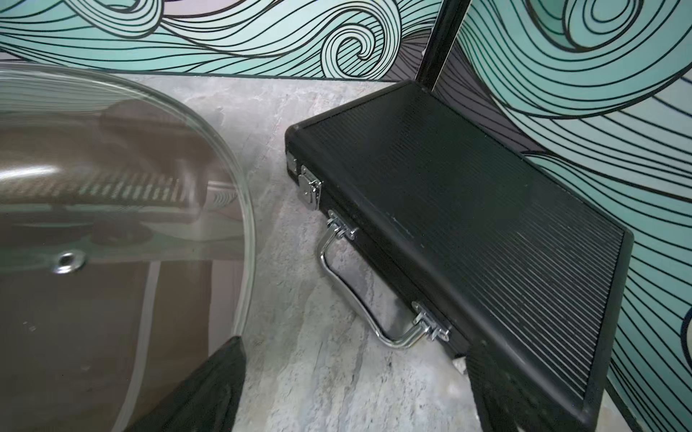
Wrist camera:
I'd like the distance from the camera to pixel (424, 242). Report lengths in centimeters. 19.1 cm
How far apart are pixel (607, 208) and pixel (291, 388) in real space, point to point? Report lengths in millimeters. 350 mm
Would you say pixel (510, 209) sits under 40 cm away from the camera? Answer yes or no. yes
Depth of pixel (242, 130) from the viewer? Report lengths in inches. 12.2 in
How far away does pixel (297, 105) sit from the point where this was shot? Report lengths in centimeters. 36.2 cm
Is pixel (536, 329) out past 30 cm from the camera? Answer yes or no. no
